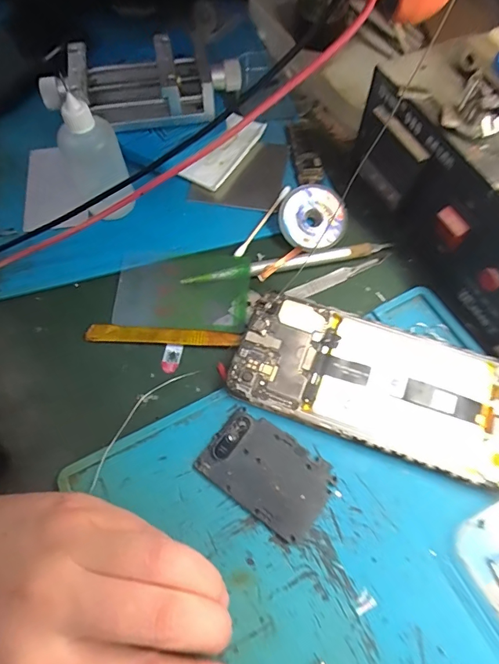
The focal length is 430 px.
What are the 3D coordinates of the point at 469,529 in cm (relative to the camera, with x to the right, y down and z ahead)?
(11.0, 9.9, 21.8)

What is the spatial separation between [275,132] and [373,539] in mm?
298

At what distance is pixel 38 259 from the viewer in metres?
0.295

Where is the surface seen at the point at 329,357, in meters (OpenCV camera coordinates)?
(0.047, 0.015, 0.254)

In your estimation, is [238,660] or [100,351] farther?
[100,351]

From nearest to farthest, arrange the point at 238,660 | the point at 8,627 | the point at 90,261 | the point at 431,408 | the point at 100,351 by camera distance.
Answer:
the point at 8,627 → the point at 238,660 → the point at 431,408 → the point at 100,351 → the point at 90,261

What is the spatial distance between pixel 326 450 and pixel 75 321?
17.5 cm

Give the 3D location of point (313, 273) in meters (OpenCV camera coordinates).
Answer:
(0.043, -0.039, 0.289)

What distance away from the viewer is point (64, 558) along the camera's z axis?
17.1 cm

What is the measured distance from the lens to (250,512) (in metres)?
0.225

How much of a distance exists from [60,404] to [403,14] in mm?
258

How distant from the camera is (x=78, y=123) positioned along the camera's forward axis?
261mm

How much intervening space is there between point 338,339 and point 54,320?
18.1 cm

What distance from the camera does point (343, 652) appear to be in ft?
0.656

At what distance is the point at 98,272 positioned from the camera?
0.968 ft

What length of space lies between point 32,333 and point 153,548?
0.544 feet

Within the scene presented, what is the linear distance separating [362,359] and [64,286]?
7.87 inches

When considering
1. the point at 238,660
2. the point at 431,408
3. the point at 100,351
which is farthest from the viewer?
the point at 100,351

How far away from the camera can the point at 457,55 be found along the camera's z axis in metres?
0.239

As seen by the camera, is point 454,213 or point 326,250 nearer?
point 454,213

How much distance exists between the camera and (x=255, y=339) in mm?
262

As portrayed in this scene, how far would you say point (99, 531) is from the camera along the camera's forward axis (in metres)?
0.183
